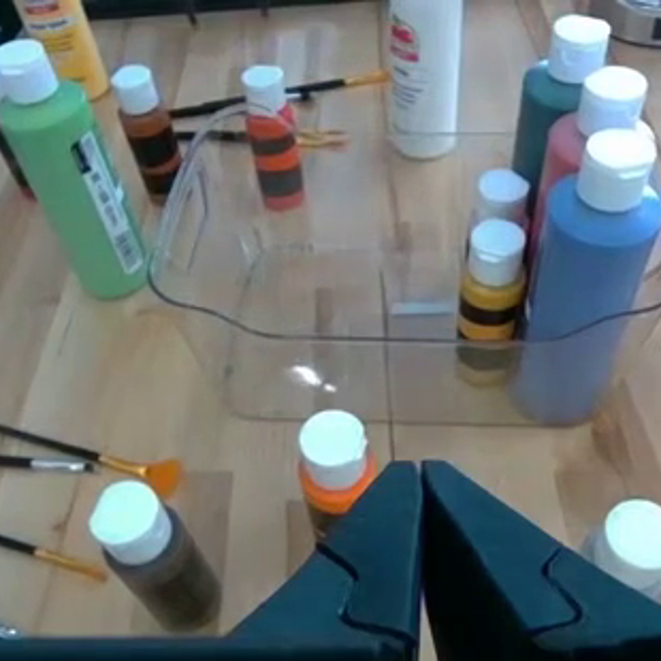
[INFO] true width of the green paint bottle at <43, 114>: 48 millimetres.
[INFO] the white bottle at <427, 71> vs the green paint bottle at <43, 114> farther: The white bottle.
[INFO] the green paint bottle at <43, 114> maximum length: 161 millimetres.
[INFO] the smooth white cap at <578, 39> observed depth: 328 millimetres.
